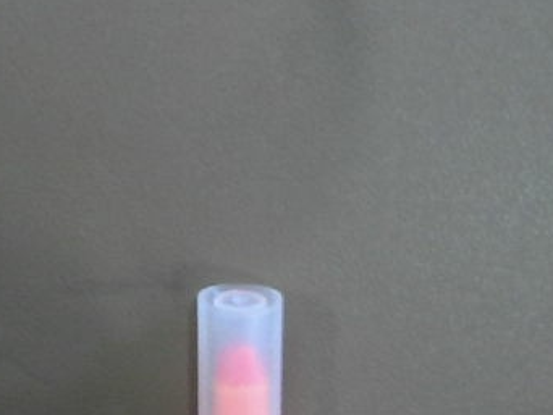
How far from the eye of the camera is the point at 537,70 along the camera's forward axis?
0.145 meters

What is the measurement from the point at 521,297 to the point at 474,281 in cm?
1.0

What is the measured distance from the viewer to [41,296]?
0.465 ft

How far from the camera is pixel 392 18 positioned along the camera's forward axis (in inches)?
5.48

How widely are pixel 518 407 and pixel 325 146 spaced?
0.220ft

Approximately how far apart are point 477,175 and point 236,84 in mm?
49

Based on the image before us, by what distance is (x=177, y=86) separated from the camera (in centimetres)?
13.6

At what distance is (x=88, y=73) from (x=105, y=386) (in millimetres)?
61

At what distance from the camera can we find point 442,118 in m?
0.145

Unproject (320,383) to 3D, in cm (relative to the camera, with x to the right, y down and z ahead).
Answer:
(0.8, 3.5, 15.4)

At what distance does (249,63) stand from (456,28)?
39 millimetres

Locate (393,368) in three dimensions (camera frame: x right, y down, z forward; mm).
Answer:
(23, 32, 155)

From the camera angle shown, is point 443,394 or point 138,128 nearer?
point 138,128

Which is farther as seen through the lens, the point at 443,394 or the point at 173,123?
the point at 443,394

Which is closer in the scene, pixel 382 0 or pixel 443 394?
pixel 382 0

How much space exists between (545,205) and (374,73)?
0.140ft

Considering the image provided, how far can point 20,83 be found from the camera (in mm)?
132

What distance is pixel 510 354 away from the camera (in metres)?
0.158

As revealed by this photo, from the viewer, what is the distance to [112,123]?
0.136 meters

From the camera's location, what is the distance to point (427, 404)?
158mm

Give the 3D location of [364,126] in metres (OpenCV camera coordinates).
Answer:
(0.016, -0.015, 0.143)
